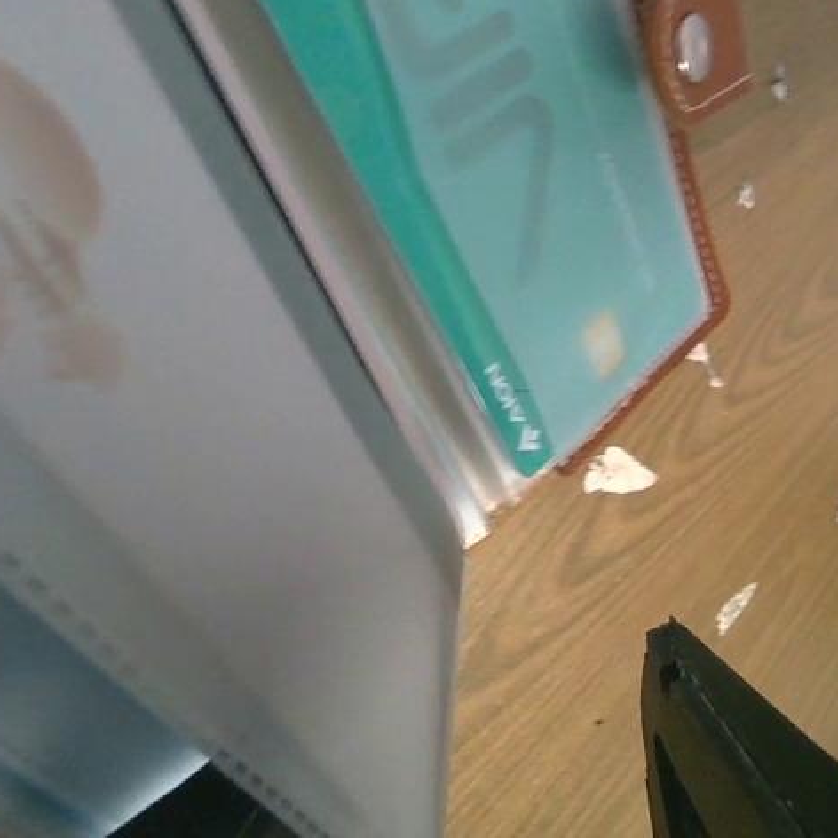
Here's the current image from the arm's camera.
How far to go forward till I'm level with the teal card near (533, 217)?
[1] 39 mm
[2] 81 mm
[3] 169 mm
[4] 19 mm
[1] 39 mm
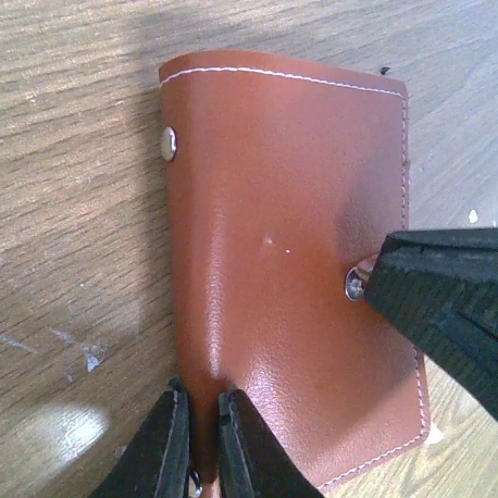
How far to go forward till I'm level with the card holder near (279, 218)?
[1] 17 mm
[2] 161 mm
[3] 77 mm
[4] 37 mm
[1] 17 mm
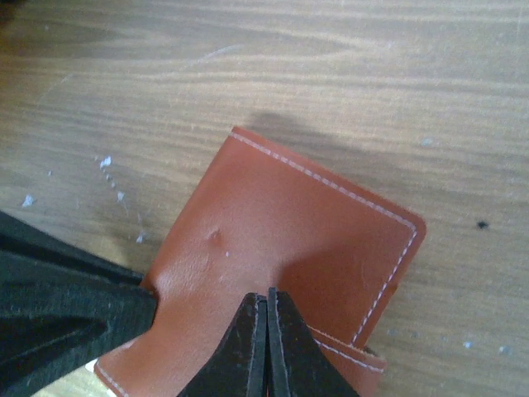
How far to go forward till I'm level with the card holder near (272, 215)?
22 mm
